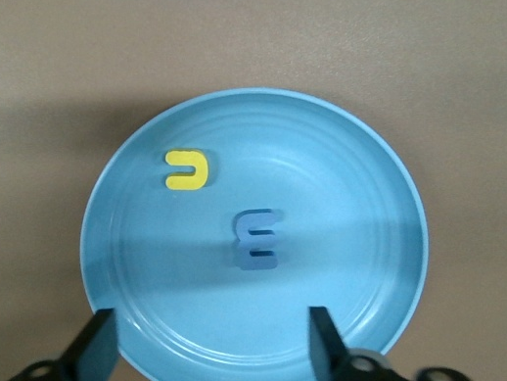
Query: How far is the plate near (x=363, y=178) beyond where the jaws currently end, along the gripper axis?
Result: ~60 mm
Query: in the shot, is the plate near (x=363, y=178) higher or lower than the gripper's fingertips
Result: Higher
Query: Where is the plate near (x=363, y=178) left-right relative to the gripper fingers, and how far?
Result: Right: 84 mm
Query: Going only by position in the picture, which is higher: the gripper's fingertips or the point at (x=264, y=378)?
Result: The gripper's fingertips
